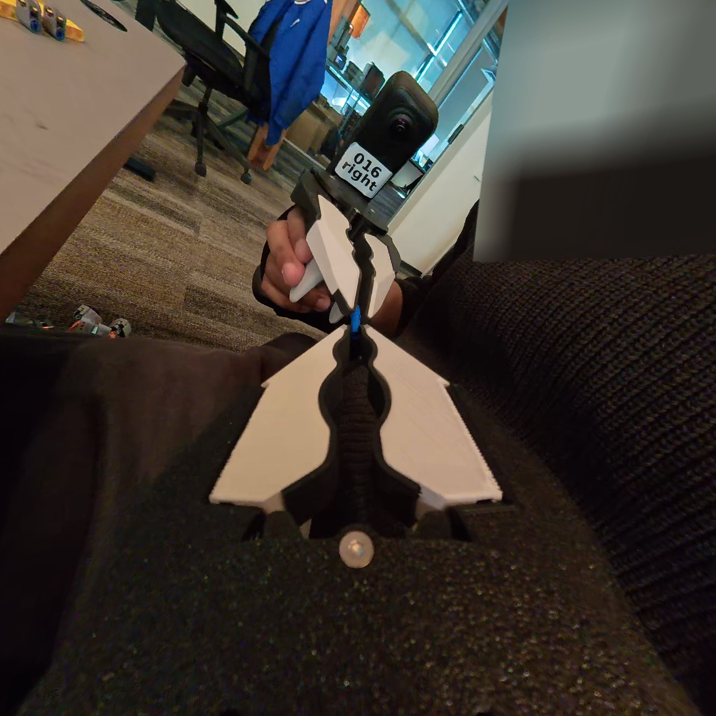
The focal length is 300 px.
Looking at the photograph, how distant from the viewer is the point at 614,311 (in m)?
0.141

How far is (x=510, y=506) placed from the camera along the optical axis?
0.205ft

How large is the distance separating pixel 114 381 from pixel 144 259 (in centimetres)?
118.1

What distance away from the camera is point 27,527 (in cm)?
15.2

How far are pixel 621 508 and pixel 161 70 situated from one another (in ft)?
1.581

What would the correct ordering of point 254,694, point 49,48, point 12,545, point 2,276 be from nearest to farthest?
point 254,694 → point 2,276 → point 12,545 → point 49,48

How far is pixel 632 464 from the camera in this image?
12.4cm

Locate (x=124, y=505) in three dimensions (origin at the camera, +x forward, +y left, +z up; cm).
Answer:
(17.0, 13.2, -8.3)

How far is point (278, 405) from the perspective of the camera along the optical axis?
3.46 inches

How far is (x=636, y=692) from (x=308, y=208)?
0.210 meters

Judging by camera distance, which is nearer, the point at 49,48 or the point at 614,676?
the point at 614,676

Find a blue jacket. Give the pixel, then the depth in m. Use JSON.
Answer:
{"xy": [286, 66], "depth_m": 1.582}

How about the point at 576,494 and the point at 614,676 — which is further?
the point at 576,494

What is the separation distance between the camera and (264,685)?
0.038 meters

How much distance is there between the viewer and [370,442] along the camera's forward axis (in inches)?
7.74

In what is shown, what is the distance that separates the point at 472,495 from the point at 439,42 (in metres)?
6.621

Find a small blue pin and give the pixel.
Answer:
(355, 322)

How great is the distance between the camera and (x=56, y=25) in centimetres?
19.8

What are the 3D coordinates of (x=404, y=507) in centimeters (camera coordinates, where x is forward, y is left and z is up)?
(7.2, -1.1, -3.6)
